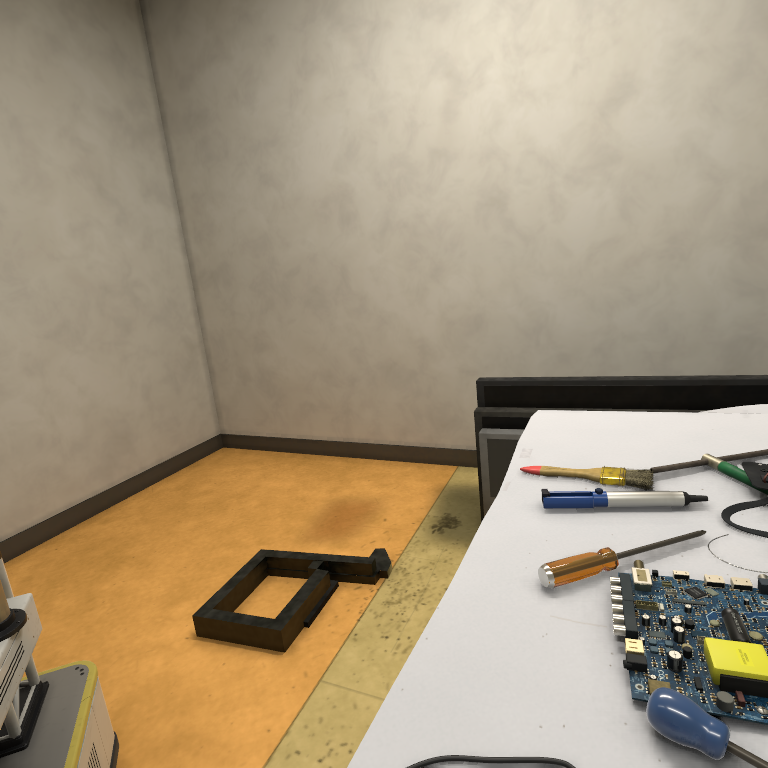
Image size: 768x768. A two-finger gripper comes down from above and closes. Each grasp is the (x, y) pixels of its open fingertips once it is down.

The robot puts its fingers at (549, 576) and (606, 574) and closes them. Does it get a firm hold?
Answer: No

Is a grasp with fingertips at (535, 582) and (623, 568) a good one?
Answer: Yes

